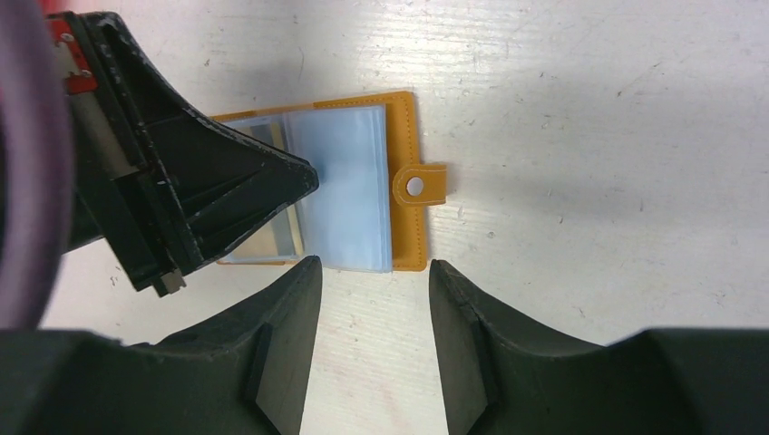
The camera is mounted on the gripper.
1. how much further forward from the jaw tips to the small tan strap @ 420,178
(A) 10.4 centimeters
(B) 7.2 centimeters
(B)
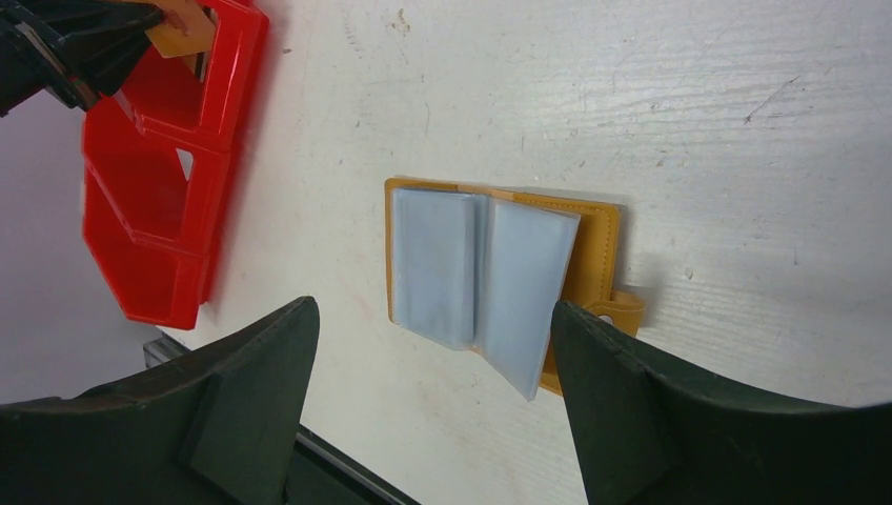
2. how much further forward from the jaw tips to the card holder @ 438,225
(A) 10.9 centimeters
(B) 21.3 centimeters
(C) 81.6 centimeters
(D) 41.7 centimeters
(A)
